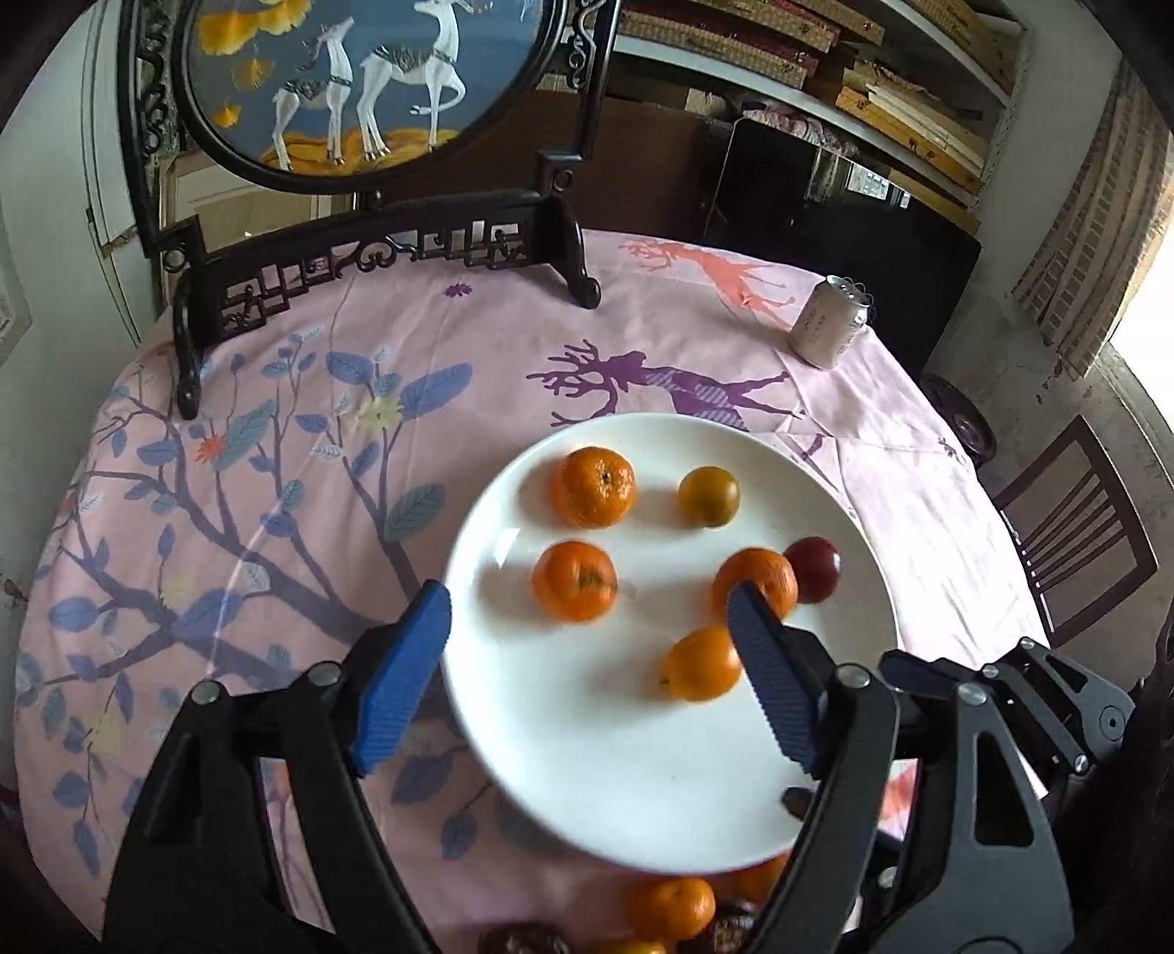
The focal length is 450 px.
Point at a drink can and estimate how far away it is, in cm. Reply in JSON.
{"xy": [830, 331], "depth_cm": 39.3}
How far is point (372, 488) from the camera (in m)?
0.245
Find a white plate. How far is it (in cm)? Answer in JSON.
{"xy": [610, 778], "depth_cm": 16.8}
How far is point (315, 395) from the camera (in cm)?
27.9
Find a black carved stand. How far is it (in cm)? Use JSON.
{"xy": [382, 243], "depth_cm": 33.1}
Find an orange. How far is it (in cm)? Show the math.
Position in the image: (574, 580)
Endpoints: (530, 581), (616, 581)
Size in the image = 616 - 530 = 86 px
Real size ≈ 4.0 cm
Distance = focal length · real size / size in the image = 450 · 4.0 / 86 = 20.9 cm
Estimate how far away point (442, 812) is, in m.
0.149
